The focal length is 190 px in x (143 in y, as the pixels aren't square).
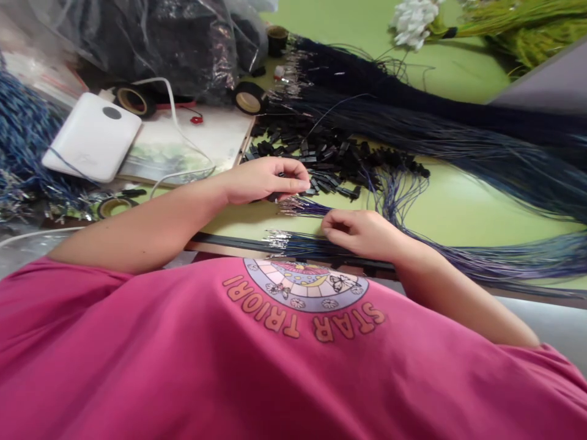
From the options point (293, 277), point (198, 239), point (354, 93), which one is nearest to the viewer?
point (293, 277)

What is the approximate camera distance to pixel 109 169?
0.251m

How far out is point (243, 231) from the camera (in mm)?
294

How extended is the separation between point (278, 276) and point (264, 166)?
15.9 centimetres

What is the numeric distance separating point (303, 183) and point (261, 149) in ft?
0.497

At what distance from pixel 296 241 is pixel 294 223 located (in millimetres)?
38

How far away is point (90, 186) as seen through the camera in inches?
10.58

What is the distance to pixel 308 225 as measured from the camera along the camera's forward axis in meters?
0.317

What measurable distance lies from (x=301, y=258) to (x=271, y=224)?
8.4cm

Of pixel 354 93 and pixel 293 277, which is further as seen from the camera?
pixel 354 93

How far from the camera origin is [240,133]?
0.317 m

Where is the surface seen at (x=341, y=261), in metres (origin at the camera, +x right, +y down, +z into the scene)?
(0.075, 0.087, 0.313)

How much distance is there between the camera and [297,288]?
183 mm

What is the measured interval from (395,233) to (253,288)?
0.577ft

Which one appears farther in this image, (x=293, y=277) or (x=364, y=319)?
(x=293, y=277)

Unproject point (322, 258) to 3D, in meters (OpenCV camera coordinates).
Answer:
(0.044, 0.081, 0.307)

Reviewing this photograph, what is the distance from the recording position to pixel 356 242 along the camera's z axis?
0.238m

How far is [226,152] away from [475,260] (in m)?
0.462

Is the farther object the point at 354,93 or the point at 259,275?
the point at 354,93

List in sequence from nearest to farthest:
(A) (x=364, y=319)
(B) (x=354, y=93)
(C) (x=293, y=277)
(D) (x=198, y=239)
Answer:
1. (A) (x=364, y=319)
2. (C) (x=293, y=277)
3. (D) (x=198, y=239)
4. (B) (x=354, y=93)

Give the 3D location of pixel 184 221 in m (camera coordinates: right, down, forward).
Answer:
(-0.128, 0.003, 0.212)

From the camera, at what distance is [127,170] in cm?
26.8

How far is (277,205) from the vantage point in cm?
31.7
